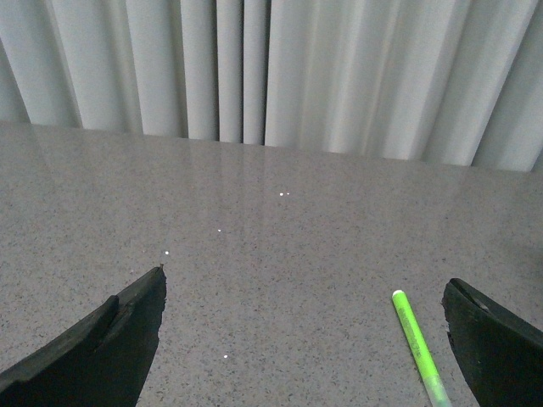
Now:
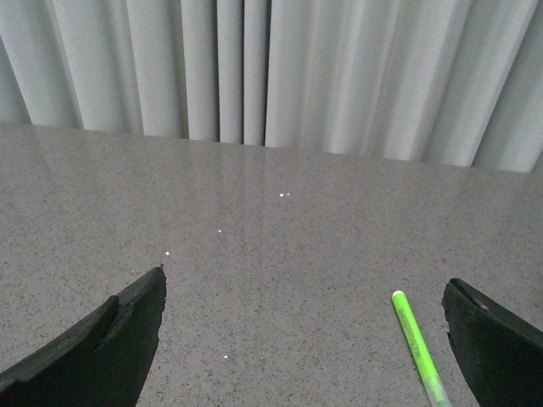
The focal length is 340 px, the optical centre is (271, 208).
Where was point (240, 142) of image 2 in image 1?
[240, 142]
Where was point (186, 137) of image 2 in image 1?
[185, 136]
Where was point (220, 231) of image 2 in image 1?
[219, 230]
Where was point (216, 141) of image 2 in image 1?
[216, 140]
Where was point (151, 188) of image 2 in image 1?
[150, 187]
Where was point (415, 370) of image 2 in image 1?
[415, 369]
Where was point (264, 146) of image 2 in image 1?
[263, 145]
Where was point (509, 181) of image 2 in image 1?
[509, 180]
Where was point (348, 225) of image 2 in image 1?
[348, 225]
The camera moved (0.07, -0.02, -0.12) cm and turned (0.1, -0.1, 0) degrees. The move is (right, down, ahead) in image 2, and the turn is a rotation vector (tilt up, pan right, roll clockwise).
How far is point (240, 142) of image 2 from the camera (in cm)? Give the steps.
In image 1: (240, 142)
Lens distortion: small
Without the rotation = (240, 142) rotated by (-0.1, 0.1, 0) degrees = (241, 143)
Parallax in x = 241 - 240 = 1 px, too small to triangulate
Estimated depth ≈ 74.9 cm
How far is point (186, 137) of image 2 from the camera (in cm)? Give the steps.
In image 1: (185, 136)
Lens distortion: small
Without the rotation = (185, 136) rotated by (-0.1, 0.1, 0) degrees = (186, 137)
Parallax in x = 186 - 186 = 0 px, too small to triangulate
Estimated depth ≈ 77.6 cm
